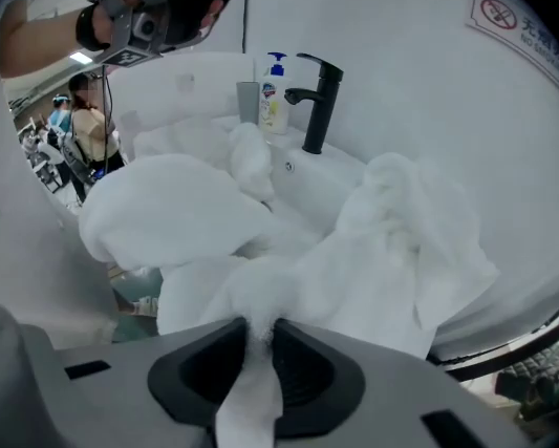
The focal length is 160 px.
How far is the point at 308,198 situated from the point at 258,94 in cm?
32.2

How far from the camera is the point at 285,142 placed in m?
0.367

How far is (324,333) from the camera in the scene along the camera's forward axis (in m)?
0.078

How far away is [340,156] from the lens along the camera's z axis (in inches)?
13.40

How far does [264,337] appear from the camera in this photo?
0.288 feet

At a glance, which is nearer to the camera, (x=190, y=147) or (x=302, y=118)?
(x=190, y=147)

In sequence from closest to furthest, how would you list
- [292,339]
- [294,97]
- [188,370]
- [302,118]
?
1. [188,370]
2. [292,339]
3. [294,97]
4. [302,118]

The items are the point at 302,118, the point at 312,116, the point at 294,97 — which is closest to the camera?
the point at 294,97

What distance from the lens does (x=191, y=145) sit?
0.317m

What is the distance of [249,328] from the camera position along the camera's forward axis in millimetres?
89

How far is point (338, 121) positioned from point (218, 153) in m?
0.299

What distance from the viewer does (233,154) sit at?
0.326 meters

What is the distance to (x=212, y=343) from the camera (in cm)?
5.9

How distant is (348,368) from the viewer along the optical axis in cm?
4.5

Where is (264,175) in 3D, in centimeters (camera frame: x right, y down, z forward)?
(-2.8, -9.8, 31.4)

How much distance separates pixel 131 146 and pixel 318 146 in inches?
22.27

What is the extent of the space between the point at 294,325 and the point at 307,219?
0.279 m

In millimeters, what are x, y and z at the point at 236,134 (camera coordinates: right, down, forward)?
(-92, -203, 326)

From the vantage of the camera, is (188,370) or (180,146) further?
(180,146)

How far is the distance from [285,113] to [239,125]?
12.5 cm

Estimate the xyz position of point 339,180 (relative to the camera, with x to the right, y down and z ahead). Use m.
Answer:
(0.109, -0.079, 0.281)

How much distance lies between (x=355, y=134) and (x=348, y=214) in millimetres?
250

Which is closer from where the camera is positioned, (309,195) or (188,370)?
(188,370)
